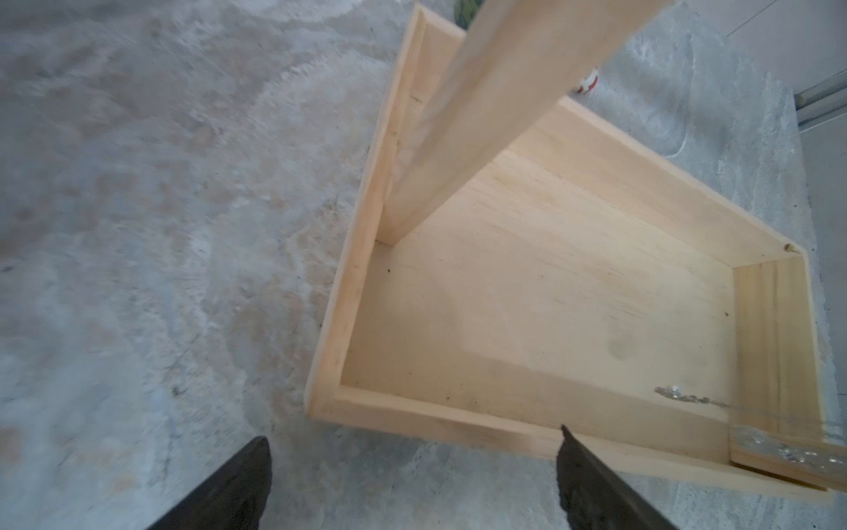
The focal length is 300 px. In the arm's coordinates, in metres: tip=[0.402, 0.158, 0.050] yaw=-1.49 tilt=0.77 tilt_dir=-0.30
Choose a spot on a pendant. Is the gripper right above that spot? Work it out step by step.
Pendant: pixel (678, 393)
Spot straight below the gripper: (384, 426)
Error right in the picture ≈ 0.198 m
Error up in the picture ≈ 0.007 m
Picture right, in the arm's axes = (cos(yaw), sin(yaw)) = (cos(-1.49), sin(-1.49)) = (0.081, -0.997)
Picture up, in the arm's axes = (-sin(yaw), cos(yaw)) = (0.997, 0.081)
Move = error right * picture right + error up * picture up = 0.198 * (0.081, -0.997) + 0.007 * (0.997, 0.081) = (0.023, -0.197) m
New position = tip + move = (0.402, 0.158) + (0.023, -0.197) = (0.425, -0.039) m
Distance to move = sqrt(0.023^2 + (-0.197)^2) = 0.198 m
Lined up (within 0.02 m)? 0.198 >= 0.02, so no
